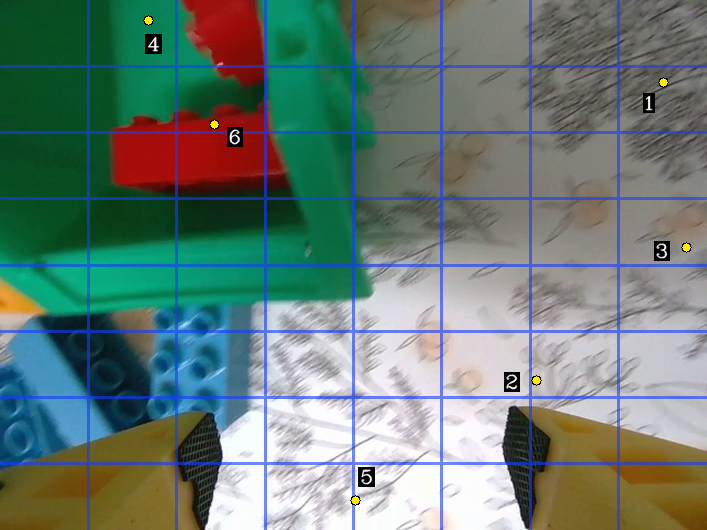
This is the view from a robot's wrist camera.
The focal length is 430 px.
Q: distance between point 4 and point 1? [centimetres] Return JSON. {"estimate_cm": 19}
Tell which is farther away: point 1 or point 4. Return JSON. {"estimate": "point 4"}
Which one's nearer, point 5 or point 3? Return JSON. {"estimate": "point 3"}
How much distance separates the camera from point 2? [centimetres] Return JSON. {"estimate_cm": 15}
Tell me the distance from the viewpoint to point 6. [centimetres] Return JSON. {"estimate_cm": 14}
